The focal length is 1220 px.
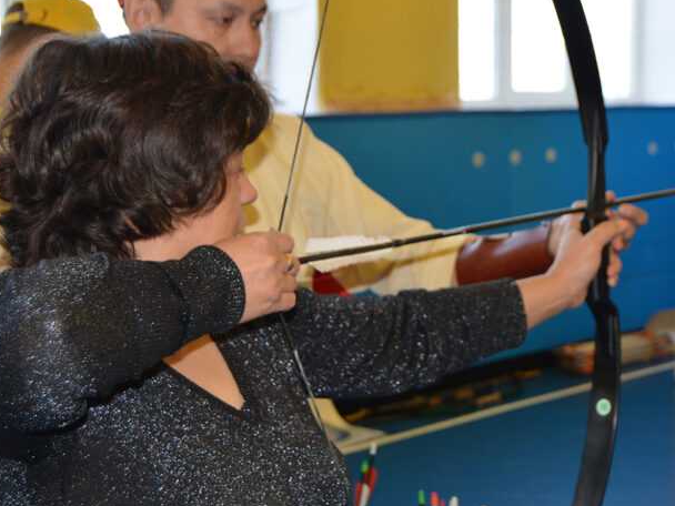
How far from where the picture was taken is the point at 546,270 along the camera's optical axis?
156cm

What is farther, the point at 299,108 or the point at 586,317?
the point at 586,317

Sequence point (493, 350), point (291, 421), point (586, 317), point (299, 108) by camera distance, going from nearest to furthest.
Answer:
point (291, 421) → point (493, 350) → point (299, 108) → point (586, 317)

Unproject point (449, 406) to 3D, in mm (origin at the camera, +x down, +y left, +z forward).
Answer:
(512, -372, 4081)

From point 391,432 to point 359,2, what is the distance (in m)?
1.47

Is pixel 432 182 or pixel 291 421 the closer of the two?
pixel 291 421

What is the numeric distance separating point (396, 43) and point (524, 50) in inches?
42.2

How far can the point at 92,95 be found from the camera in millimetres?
929

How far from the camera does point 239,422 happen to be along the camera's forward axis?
102 centimetres

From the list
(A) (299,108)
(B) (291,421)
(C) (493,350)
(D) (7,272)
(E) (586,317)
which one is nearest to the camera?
(D) (7,272)

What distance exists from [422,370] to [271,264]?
326 mm

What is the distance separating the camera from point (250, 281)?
0.95 meters

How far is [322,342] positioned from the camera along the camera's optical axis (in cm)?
120

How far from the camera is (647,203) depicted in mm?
4947

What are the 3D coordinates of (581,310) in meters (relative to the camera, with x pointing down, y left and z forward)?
(0.23, -0.96, 4.78)

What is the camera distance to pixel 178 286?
907mm

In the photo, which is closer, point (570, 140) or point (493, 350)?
point (493, 350)

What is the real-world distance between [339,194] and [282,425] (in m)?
0.88

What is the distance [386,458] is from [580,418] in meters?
0.77

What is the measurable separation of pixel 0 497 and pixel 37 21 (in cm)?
152

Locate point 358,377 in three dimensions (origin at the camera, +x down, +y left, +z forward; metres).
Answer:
(0.12, -0.02, 1.21)

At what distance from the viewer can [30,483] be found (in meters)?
0.94

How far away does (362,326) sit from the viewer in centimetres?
122
